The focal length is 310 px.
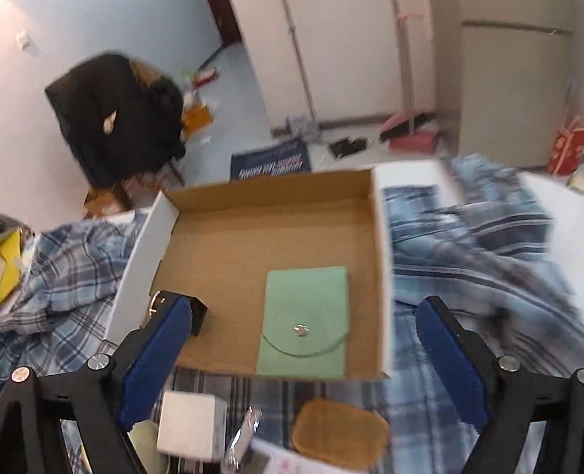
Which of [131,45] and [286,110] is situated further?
[131,45]

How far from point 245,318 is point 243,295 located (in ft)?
0.08

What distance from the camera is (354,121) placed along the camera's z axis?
1.62 m

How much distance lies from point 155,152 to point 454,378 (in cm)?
153.8

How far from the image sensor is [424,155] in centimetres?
139.5

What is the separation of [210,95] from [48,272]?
8.644 ft

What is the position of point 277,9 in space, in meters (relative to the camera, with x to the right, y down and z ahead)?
(-0.076, -1.068, 1.175)

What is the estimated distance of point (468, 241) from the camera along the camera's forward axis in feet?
0.77

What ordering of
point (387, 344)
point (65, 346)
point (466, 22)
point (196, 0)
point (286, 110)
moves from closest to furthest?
1. point (387, 344)
2. point (65, 346)
3. point (466, 22)
4. point (286, 110)
5. point (196, 0)

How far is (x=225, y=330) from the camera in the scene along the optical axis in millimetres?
262

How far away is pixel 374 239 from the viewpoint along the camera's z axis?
0.906ft

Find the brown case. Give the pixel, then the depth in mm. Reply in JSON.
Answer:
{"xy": [340, 432], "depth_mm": 175}

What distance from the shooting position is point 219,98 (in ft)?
8.02

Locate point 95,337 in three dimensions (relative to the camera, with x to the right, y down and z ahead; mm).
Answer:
(-223, 119, 289)

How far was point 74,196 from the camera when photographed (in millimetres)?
1669

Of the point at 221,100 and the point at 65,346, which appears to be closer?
the point at 65,346

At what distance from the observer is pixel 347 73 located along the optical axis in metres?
1.40

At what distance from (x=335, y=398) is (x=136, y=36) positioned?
3.03 metres

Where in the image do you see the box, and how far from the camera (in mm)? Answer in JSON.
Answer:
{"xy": [381, 280], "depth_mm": 224}
